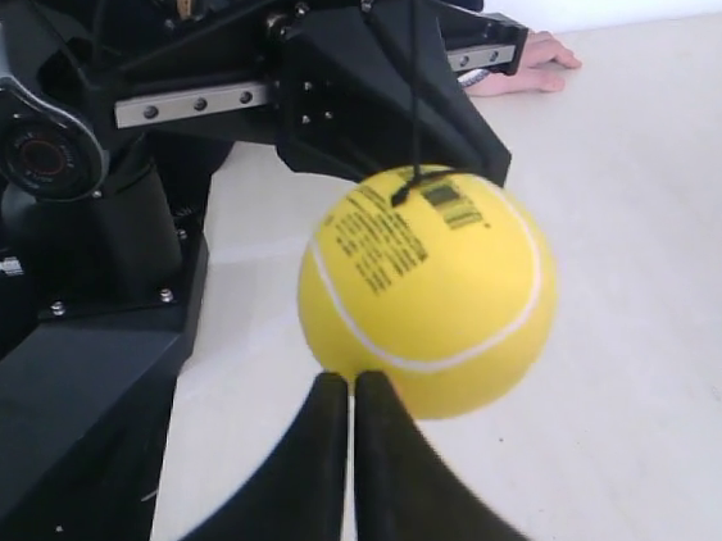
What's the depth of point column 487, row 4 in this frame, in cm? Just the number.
80.5
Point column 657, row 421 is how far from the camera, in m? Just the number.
0.362
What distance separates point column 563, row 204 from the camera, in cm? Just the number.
54.0
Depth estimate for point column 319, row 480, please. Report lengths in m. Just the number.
0.080
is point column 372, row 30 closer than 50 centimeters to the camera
Yes.
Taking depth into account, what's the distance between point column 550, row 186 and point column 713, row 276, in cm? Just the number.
15.8
